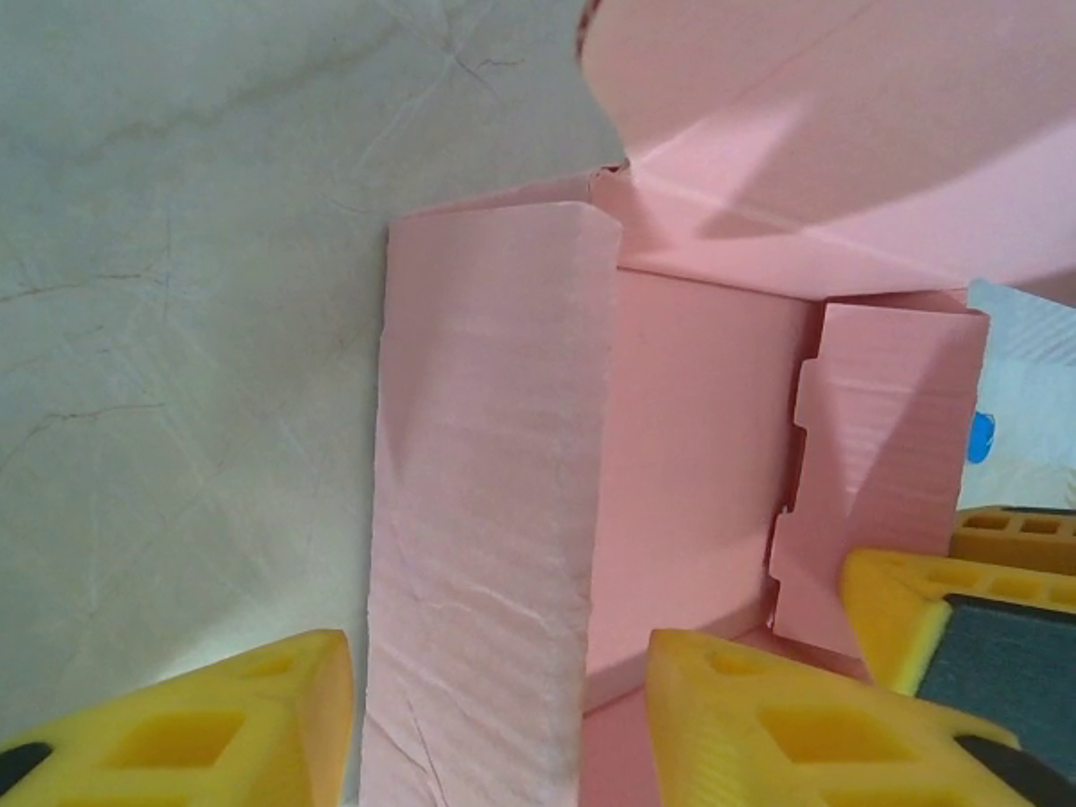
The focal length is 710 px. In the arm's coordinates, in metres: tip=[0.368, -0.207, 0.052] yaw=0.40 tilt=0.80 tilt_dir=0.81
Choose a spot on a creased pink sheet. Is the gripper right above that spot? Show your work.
Creased pink sheet: at (499, 293)
Going straight down, the gripper lands at: (497, 668)
Gap right in the image ≈ 0.002 m
Gap up in the image ≈ 0.049 m
Image right, in the arm's axes = (cos(yaw), sin(yaw)) = (cos(0.40), sin(0.40)) = (0.921, 0.389)
Image up, in the arm's axes = (-sin(yaw), cos(yaw)) = (-0.389, 0.921)
Move = gap right * image right + gap up * image up = 0.002 * (0.921, 0.389) + 0.049 * (-0.389, 0.921) = (-0.017, 0.046) m
New position = tip + move = (0.368, -0.207) + (-0.017, 0.046) = (0.351, -0.161) m
Length of the move = sqrt((-0.017)^2 + 0.046^2) = 0.049 m
Lined up (within 0.02 m)? 0.049 >= 0.02, so no
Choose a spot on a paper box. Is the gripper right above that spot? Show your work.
Paper box: at (687, 368)
Going straight down, the gripper lands at: (497, 668)
Gap right in the image ≈ 0.088 m
Gap up in the image ≈ 0.030 m
Image right, in the arm's axes = (cos(yaw), sin(yaw)) = (cos(0.40), sin(0.40)) = (0.921, 0.389)
Image up, in the arm's axes = (-sin(yaw), cos(yaw)) = (-0.389, 0.921)
Move = gap right * image right + gap up * image up = 0.088 * (0.921, 0.389) + 0.030 * (-0.389, 0.921) = (0.069, 0.062) m
New position = tip + move = (0.368, -0.207) + (0.069, 0.062) = (0.437, -0.145) m
Length of the move = sqrt(0.069^2 + 0.062^2) = 0.093 m
Lined up (within 0.02 m)? 0.093 >= 0.02, so no
